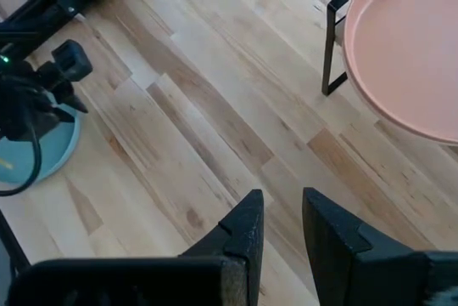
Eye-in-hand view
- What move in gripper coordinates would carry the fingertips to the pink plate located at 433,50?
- 15.6 centimetres right; 5.6 centimetres up; 18.2 centimetres forward
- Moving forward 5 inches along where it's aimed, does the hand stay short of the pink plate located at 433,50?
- Yes
